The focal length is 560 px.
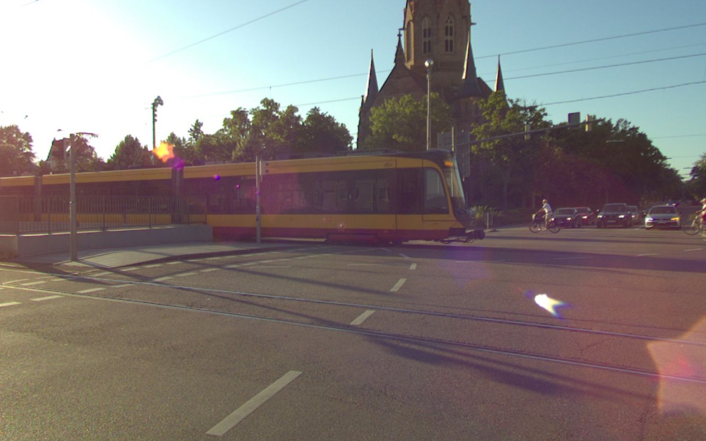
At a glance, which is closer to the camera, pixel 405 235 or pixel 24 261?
pixel 24 261

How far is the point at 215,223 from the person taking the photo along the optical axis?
931 inches

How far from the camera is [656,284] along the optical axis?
9956mm

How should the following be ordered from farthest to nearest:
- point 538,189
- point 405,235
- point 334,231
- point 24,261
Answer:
point 538,189, point 334,231, point 405,235, point 24,261

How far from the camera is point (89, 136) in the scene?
2906cm

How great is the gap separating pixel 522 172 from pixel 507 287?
56.5 metres

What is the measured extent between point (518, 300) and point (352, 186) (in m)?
15.1

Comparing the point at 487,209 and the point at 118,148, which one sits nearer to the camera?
the point at 487,209

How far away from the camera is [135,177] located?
26081mm

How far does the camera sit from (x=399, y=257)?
15802 millimetres

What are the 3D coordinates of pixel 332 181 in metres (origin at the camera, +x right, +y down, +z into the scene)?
(-0.80, -1.44, 20.94)

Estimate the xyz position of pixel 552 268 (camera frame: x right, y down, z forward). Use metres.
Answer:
(4.38, 1.02, 12.86)

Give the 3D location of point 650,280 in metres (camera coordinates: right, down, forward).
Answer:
(5.25, 1.03, 10.53)

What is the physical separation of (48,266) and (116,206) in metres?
5.15

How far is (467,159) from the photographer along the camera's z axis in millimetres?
19612

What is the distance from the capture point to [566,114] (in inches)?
1246

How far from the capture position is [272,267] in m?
12.8

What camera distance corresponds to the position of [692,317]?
24.0ft

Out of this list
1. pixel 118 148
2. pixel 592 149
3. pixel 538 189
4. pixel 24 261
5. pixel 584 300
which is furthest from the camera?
pixel 592 149

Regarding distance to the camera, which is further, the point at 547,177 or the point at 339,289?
the point at 547,177

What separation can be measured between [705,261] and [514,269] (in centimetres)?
563

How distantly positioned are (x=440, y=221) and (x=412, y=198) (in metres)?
1.23

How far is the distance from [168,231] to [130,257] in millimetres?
5688
